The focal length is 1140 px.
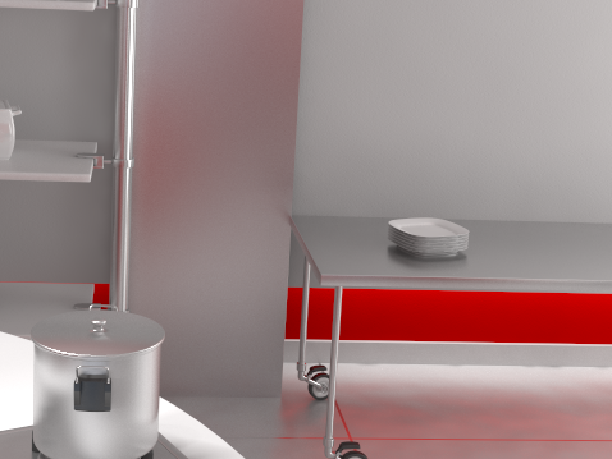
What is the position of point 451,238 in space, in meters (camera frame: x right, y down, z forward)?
(0.46, 0.03, 3.63)

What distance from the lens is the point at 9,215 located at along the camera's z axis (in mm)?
3927

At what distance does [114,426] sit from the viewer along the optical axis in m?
1.55

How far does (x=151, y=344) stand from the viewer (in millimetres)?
1563

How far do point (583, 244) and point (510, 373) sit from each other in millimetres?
879

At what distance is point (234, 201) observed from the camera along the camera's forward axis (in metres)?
3.96

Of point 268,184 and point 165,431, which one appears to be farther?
point 268,184

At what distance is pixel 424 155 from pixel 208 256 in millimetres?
853

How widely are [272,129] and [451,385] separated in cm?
125

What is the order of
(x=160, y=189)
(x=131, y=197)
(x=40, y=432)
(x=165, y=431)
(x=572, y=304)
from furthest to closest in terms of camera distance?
(x=572, y=304) → (x=160, y=189) → (x=131, y=197) → (x=165, y=431) → (x=40, y=432)

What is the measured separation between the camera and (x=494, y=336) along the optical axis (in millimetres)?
4635

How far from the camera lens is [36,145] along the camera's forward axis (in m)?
3.74

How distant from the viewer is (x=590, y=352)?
15.4ft

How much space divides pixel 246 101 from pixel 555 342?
170 centimetres

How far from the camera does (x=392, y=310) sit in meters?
4.54

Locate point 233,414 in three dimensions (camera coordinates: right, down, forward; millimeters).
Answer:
(-255, 648, 3999)

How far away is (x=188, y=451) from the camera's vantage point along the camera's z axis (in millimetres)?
1710

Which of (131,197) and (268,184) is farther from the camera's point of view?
(268,184)

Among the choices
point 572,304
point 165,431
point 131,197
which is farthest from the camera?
point 572,304

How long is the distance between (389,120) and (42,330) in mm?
2591

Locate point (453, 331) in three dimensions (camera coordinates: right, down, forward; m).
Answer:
(0.59, 0.41, 4.61)

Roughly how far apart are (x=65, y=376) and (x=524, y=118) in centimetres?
287

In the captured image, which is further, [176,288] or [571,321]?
[571,321]
